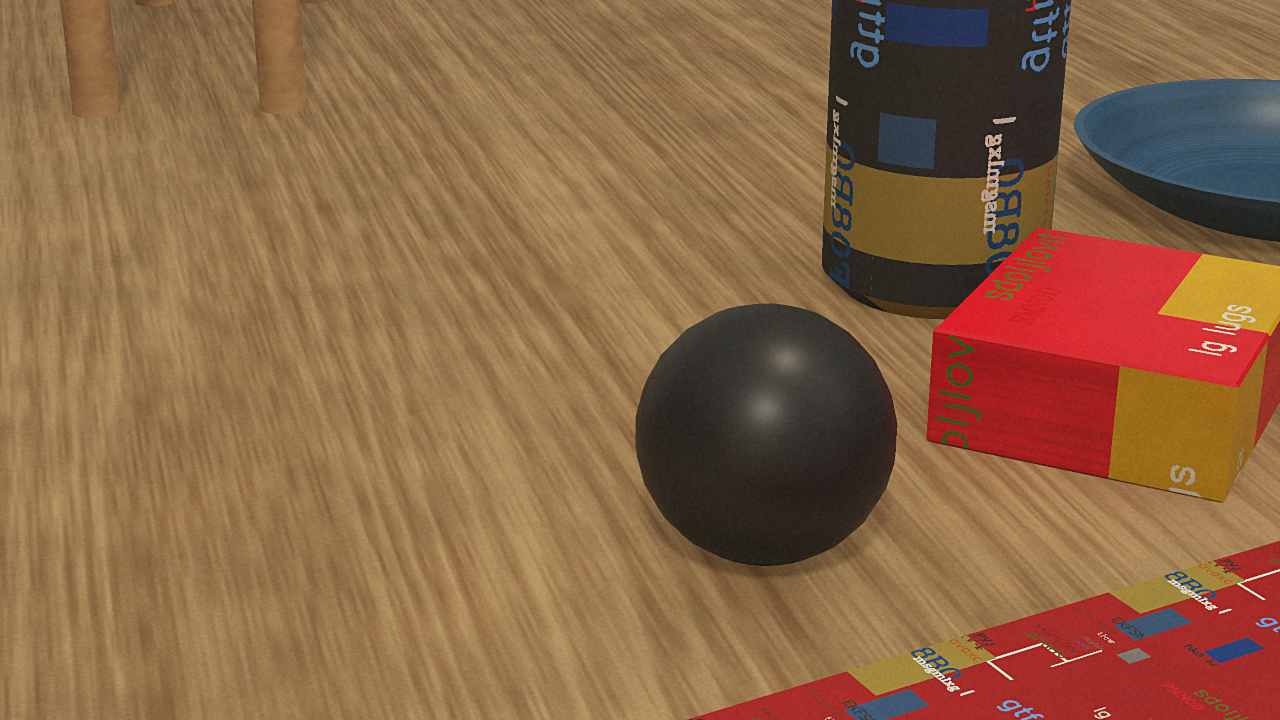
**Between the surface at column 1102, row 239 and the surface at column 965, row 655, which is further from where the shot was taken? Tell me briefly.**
That's the surface at column 1102, row 239.

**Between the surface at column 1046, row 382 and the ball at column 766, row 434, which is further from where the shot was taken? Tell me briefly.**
That's the surface at column 1046, row 382.

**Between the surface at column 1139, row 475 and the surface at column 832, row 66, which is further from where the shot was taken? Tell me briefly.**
That's the surface at column 832, row 66.

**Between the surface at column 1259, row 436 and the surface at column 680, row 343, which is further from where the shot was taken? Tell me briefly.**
That's the surface at column 1259, row 436.

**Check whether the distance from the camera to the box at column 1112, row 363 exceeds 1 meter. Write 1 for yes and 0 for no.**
0

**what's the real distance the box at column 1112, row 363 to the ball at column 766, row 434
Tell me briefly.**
It's about 0.105 meters.

